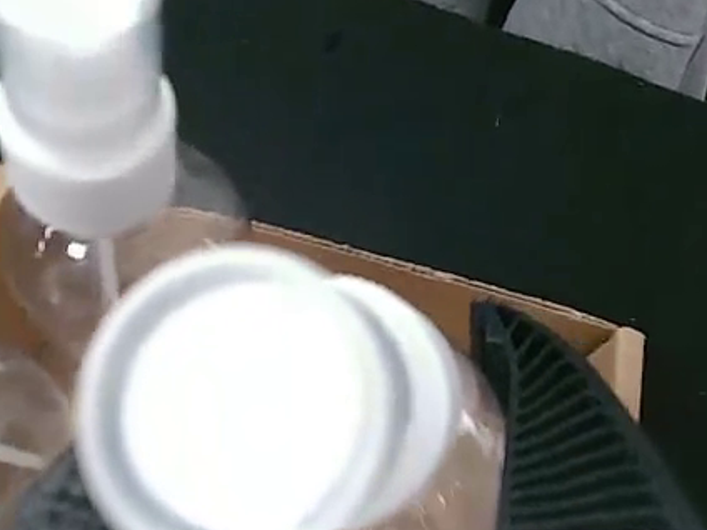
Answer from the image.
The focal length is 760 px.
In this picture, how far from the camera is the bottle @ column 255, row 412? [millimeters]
79
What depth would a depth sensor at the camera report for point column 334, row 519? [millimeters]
77
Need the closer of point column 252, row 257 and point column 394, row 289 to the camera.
point column 252, row 257
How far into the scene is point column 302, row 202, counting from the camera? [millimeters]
244
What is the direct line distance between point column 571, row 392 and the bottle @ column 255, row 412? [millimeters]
47
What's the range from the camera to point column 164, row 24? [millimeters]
275
